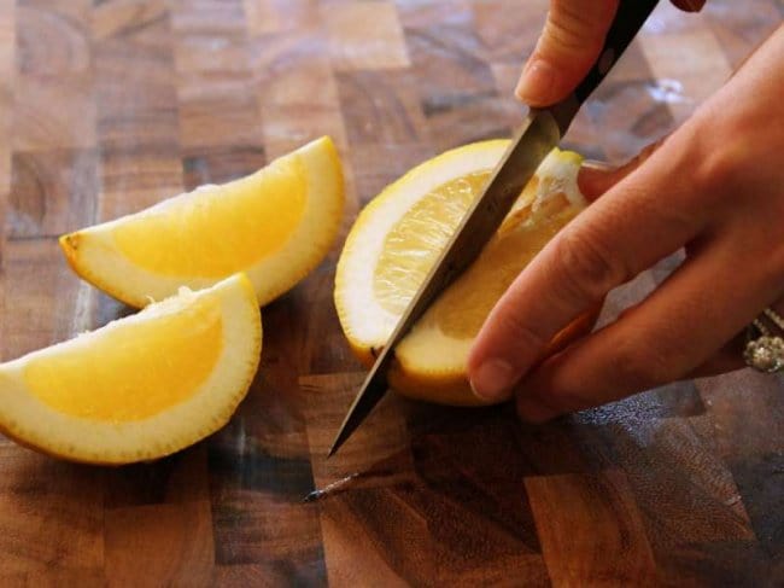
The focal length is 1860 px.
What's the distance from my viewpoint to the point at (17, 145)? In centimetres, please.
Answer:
53 cm
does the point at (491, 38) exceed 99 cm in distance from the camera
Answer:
no
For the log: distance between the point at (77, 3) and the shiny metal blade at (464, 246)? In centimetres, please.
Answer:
18 cm
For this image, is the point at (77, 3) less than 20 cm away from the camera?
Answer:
no
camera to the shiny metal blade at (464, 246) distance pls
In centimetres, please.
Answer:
46 cm
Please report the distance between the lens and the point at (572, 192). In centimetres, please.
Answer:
48 cm
